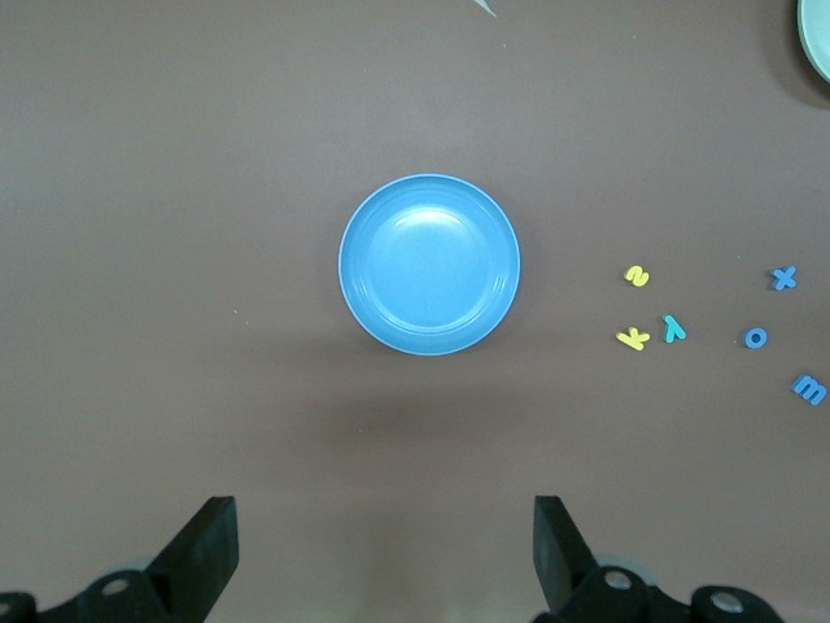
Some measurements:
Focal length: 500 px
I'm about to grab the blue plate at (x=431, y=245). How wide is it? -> Approximately 19.6 centimeters.
